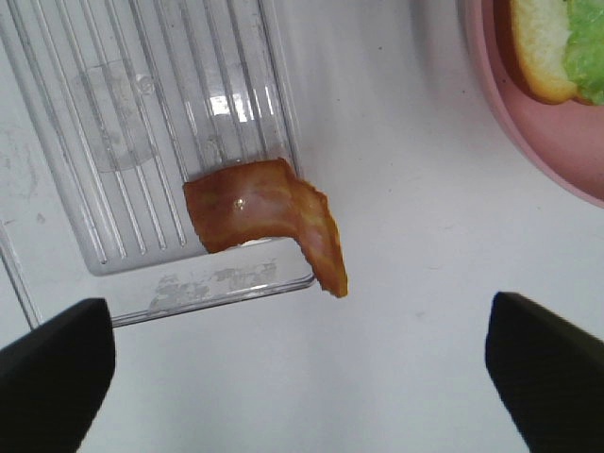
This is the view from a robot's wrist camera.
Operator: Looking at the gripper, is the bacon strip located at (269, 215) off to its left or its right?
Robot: Left!
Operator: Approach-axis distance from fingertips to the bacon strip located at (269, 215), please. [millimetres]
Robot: I'd say 124 millimetres.
